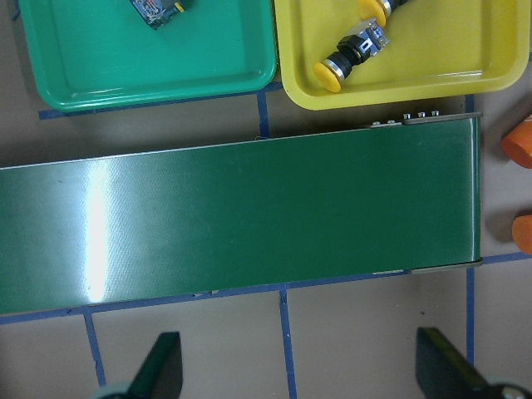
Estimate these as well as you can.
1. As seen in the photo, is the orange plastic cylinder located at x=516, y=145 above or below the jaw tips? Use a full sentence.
The orange plastic cylinder located at x=516, y=145 appears above the jaw tips in the photo.
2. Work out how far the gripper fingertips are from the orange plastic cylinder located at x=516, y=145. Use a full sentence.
The distance separating the orange plastic cylinder located at x=516, y=145 from the fingertips is 388 millimeters.
